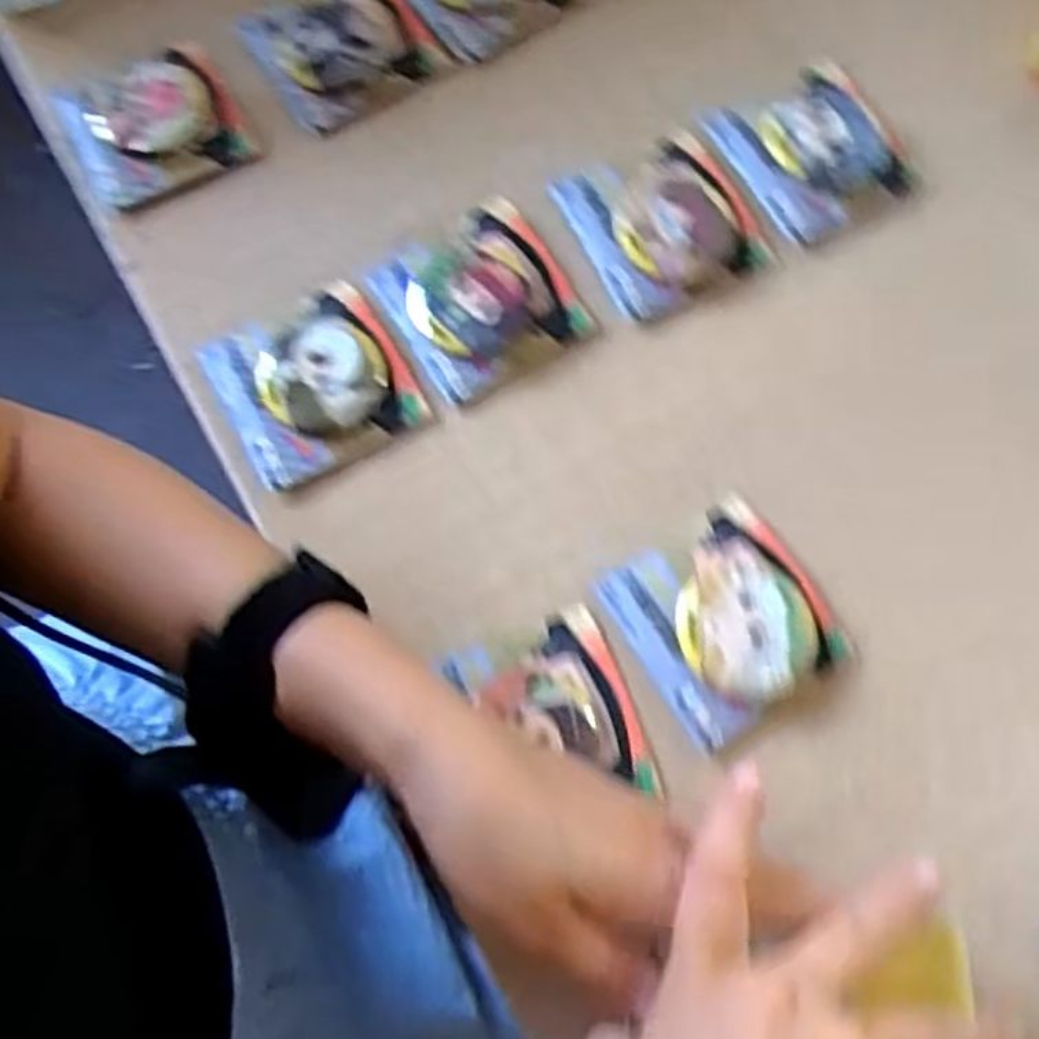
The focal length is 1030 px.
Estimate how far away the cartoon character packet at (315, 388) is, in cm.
48.1
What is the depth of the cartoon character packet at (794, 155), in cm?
51.0
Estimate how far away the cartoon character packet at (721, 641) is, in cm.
43.7
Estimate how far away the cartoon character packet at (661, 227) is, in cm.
49.9
